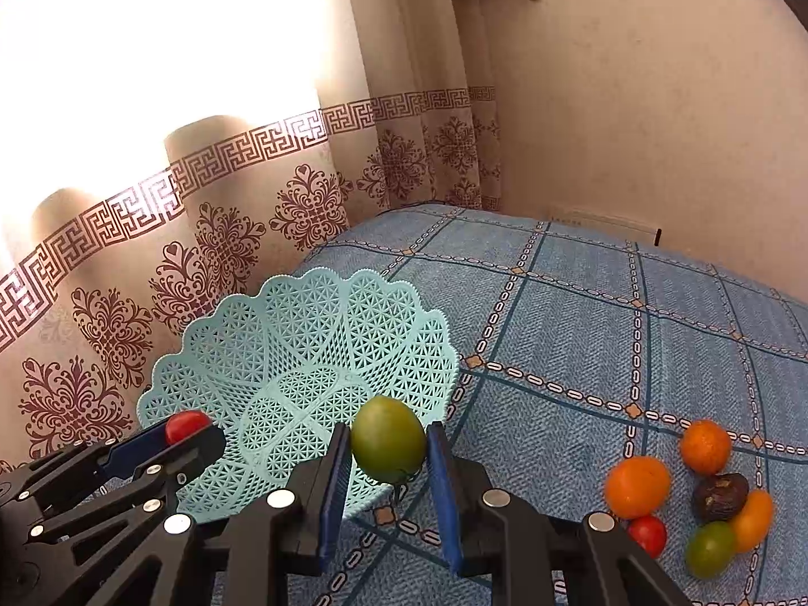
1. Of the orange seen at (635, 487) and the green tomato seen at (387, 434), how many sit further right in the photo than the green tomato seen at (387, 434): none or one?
one
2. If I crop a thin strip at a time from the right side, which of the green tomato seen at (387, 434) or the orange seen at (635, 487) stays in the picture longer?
the green tomato
